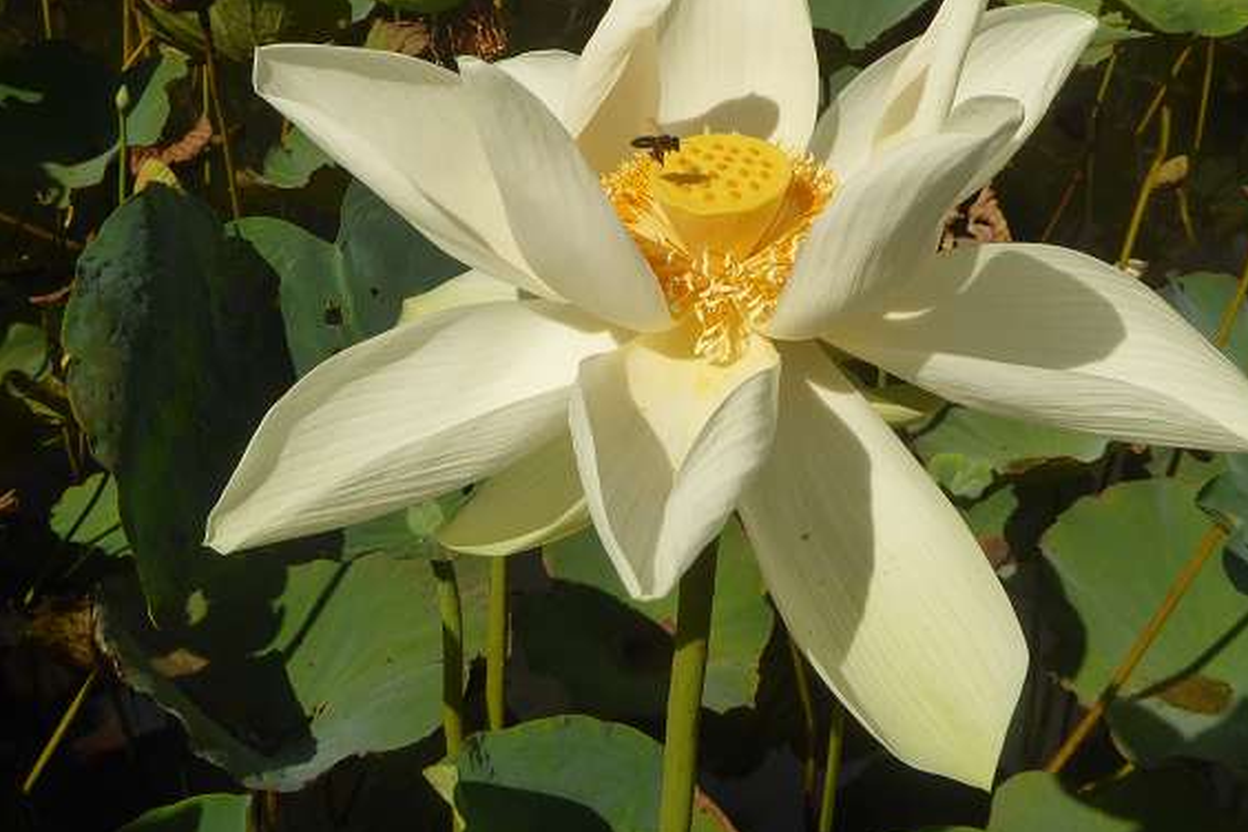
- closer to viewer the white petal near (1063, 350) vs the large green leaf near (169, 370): white petal
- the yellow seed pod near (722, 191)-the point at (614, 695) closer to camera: yellow seed pod near (722, 191)
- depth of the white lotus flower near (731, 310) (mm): 429
